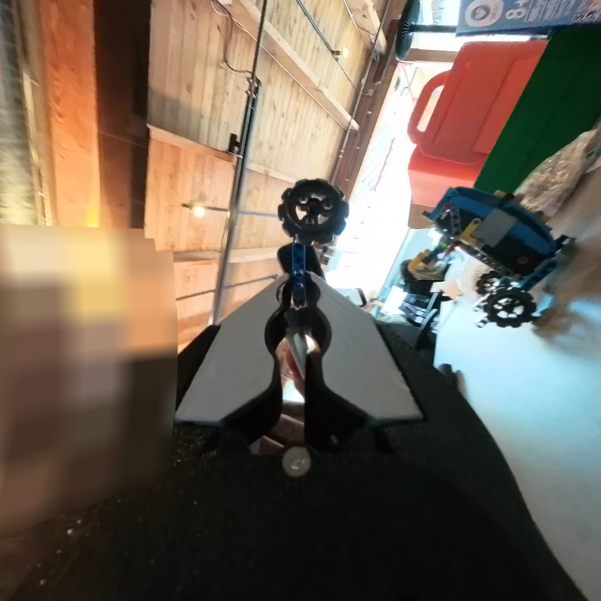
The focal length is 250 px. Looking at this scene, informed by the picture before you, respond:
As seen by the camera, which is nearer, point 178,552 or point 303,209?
point 178,552

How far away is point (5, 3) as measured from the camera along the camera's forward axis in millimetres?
1012

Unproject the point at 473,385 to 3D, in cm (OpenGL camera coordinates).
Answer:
(19.5, -9.6, -28.5)

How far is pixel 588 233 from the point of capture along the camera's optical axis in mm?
216

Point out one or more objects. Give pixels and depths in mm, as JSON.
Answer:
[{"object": "built blue wheeled model", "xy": [507, 247], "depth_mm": 252}, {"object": "red container", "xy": [471, 107], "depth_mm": 580}, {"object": "wheel", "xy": [313, 211], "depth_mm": 138}]

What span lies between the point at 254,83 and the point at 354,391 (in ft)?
10.409

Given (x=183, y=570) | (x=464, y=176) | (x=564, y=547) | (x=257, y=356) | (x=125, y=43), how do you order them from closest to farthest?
(x=183, y=570)
(x=257, y=356)
(x=564, y=547)
(x=464, y=176)
(x=125, y=43)

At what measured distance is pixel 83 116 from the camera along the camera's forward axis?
1.509m

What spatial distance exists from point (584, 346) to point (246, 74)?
146.77 inches

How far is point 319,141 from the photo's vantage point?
4.513 metres

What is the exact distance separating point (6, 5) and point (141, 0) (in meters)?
0.552

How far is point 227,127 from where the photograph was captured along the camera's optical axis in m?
2.876

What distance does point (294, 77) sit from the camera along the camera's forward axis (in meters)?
3.393

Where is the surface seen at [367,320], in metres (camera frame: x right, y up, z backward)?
(0.026, -0.008, -0.097)

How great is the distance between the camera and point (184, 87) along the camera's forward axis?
2.352 metres

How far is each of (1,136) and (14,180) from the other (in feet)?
0.616

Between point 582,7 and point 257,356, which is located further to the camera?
point 582,7

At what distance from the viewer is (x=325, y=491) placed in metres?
0.047
